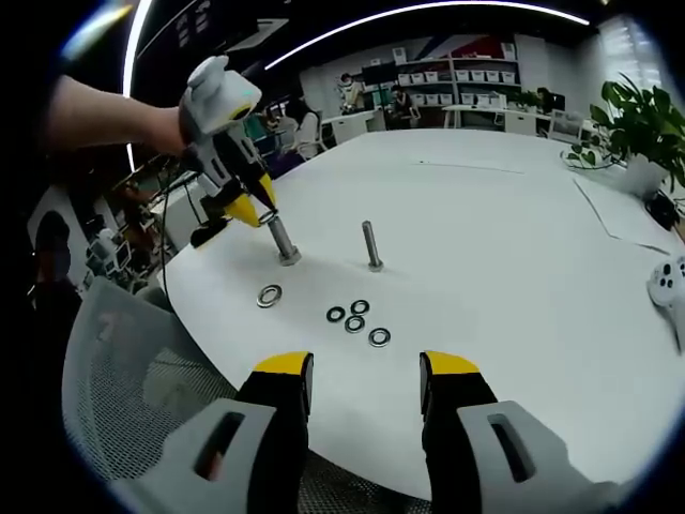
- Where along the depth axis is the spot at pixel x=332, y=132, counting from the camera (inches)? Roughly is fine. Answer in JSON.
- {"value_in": 135}
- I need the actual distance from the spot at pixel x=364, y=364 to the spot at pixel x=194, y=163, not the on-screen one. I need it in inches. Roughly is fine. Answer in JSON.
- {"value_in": 10}
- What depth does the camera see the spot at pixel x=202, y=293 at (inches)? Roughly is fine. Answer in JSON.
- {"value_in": 12}
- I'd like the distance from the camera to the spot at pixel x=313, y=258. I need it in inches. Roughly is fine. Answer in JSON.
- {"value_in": 12}
